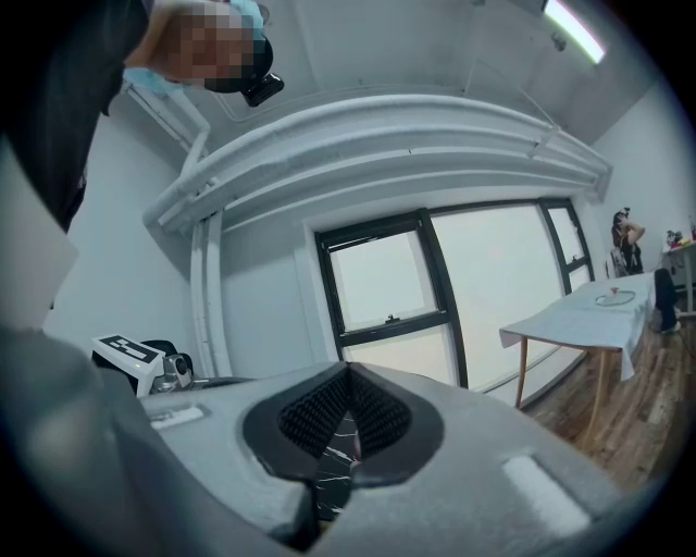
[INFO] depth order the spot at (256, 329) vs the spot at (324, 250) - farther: The spot at (324, 250).
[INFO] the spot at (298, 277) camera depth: 102.0 cm.
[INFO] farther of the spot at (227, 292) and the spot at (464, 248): The spot at (464, 248).
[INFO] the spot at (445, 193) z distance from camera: 106.2 cm.
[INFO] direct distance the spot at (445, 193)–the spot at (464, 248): 52.0 cm.
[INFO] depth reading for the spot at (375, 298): 131.8 cm.
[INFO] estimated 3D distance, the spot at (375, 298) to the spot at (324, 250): 57.2 cm.
